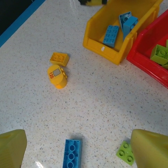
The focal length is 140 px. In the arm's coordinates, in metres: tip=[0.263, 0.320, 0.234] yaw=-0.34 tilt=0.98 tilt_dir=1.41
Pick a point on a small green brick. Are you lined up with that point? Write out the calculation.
Small green brick: at (125, 153)
Where the gripper would land if lowered straight down: (106, 151)
Gap right in the picture: about 0.035 m
Gap up in the picture: about -0.005 m
Picture right, in the arm's axes = (cos(yaw), sin(yaw)) = (cos(-0.34), sin(-0.34)) = (0.943, -0.333)
Picture up, in the arm's axes = (-sin(yaw), cos(yaw)) = (0.333, 0.943)
Move = gap right * picture right + gap up * picture up = 0.035 * (0.943, -0.333) + (-0.005) * (0.333, 0.943) = (0.031, -0.016) m
New position = tip + move = (0.263, 0.320) + (0.031, -0.016) = (0.294, 0.304) m
Length of the move = sqrt(0.031^2 + (-0.016)^2) = 0.035 m
Lined up (within 0.02 m)? 0.035 >= 0.02, so no
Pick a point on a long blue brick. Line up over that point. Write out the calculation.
Long blue brick: at (72, 153)
Where the gripper would land if lowered straight down: (106, 151)
Gap right in the picture: about -0.069 m
Gap up in the picture: about -0.004 m
Picture right, in the arm's axes = (cos(yaw), sin(yaw)) = (cos(-0.34), sin(-0.34)) = (0.943, -0.333)
Picture up, in the arm's axes = (-sin(yaw), cos(yaw)) = (0.333, 0.943)
Move = gap right * picture right + gap up * picture up = -0.069 * (0.943, -0.333) + (-0.004) * (0.333, 0.943) = (-0.066, 0.019) m
New position = tip + move = (0.263, 0.320) + (-0.066, 0.019) = (0.197, 0.339) m
Length of the move = sqrt((-0.066)^2 + 0.019^2) = 0.069 m
Lined up before the move (within 0.02 m)? 0.069 >= 0.02, so no
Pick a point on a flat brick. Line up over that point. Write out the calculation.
Flat brick: at (58, 58)
Where the gripper would land if lowered straight down: (106, 151)
Gap right in the picture: about -0.106 m
Gap up in the picture: about 0.243 m
Picture right, in the arm's axes = (cos(yaw), sin(yaw)) = (cos(-0.34), sin(-0.34)) = (0.943, -0.333)
Picture up, in the arm's axes = (-sin(yaw), cos(yaw)) = (0.333, 0.943)
Move = gap right * picture right + gap up * picture up = -0.106 * (0.943, -0.333) + 0.243 * (0.333, 0.943) = (-0.019, 0.264) m
New position = tip + move = (0.263, 0.320) + (-0.019, 0.264) = (0.244, 0.584) m
Length of the move = sqrt((-0.019)^2 + 0.264^2) = 0.265 m
Lined up before the move (within 0.02 m)? 0.265 >= 0.02, so no
